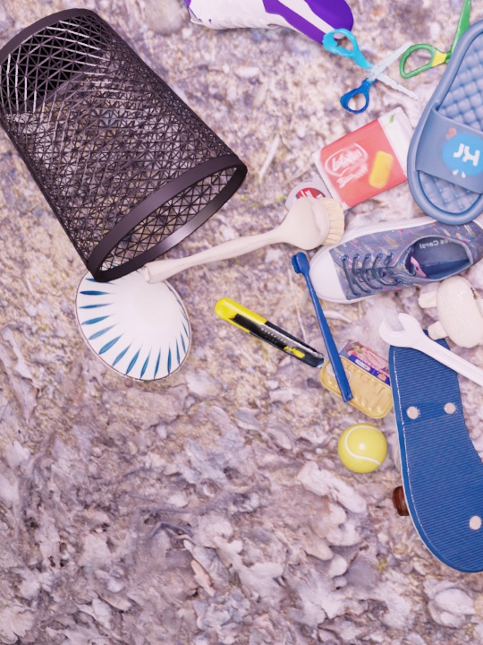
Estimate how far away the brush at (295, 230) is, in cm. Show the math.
Edges: (139, 271), (345, 226)
Actual size across the view ≈ 25.1 cm
Apparent size = sqrt((345 - 139)^2 + (271 - 226)^2) = 211 px
Focal length ≈ 820 px
Depth = focal length * actual size / apparent size = 820 * 25.1 / 211 = 97.5 cm
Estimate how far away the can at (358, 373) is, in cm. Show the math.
Edges: (324, 363), (392, 409)
Actual size across the view ≈ 10.3 cm
Apparent size = sqrt((392 - 324)^2 + (409 - 363)^2) = 82 px
Depth = focal length * actual size / apparent size = 820 * 10.3 / 82 = 103.0 cm
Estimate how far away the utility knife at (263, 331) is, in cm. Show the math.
Edges: (216, 303), (324, 362)
Actual size across the view ≈ 16.3 cm
Apparent size = sqrt((324 - 216)^2 + (362 - 303)^2) = 123 px
Depth = focal length * actual size / apparent size = 820 * 16.3 / 123 = 108.7 cm
